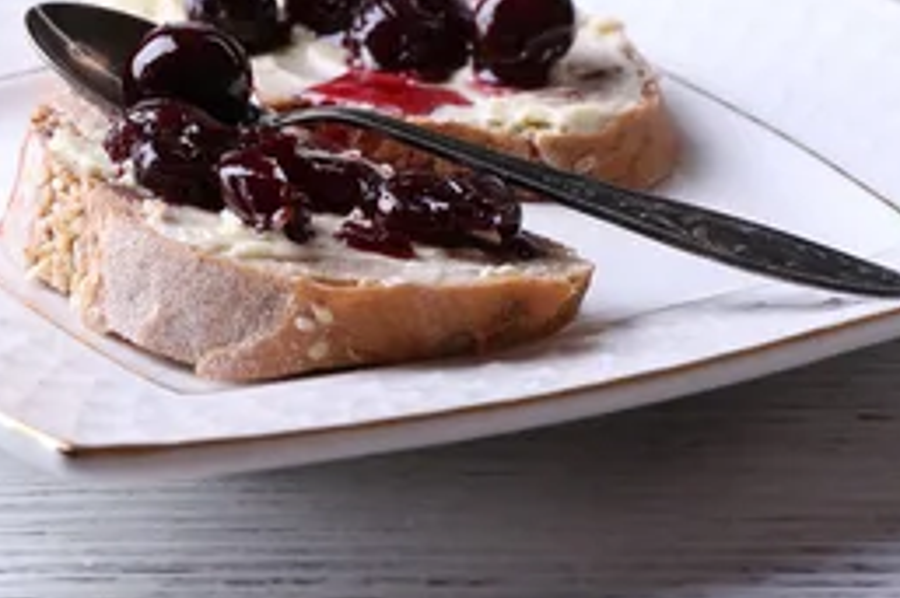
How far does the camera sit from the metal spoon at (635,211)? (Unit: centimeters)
I'd say 75 centimeters.
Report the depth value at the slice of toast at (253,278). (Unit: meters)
About 0.73 meters.
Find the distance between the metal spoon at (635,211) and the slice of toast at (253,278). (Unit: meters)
That's roughly 0.06 meters.
